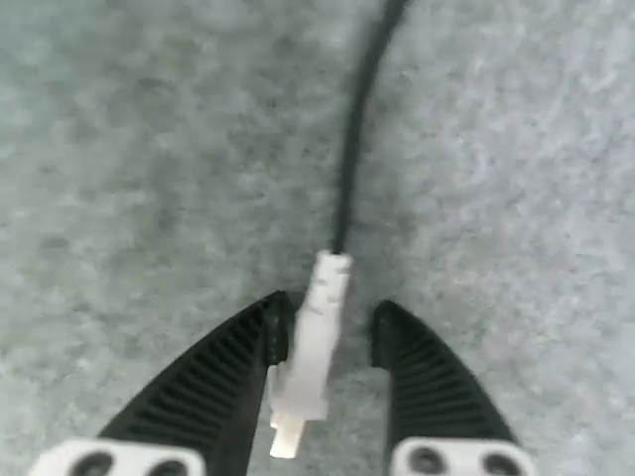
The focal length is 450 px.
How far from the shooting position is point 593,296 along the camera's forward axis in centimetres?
11.6

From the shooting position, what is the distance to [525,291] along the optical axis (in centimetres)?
11.6

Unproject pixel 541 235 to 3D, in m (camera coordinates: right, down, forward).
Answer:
(0.053, -0.001, 0.111)

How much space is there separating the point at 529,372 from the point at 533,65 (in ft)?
0.264

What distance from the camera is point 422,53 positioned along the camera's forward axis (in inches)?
3.84

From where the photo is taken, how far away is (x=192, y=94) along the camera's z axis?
10.2 cm

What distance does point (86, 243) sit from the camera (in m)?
0.116

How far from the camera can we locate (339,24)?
0.096 m

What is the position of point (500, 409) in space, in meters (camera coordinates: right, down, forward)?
(0.050, 0.049, 0.130)

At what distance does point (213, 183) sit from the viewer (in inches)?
4.29

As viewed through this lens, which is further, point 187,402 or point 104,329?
point 104,329

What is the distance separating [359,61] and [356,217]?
0.036 meters

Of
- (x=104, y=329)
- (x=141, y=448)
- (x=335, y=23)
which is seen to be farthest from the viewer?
(x=104, y=329)

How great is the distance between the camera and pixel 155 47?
9.9 cm

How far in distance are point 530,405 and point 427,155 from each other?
3.13 inches

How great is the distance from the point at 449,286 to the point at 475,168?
31mm

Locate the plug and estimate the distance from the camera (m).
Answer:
[310, 347], 0.111 m

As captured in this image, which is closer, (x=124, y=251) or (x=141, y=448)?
(x=141, y=448)
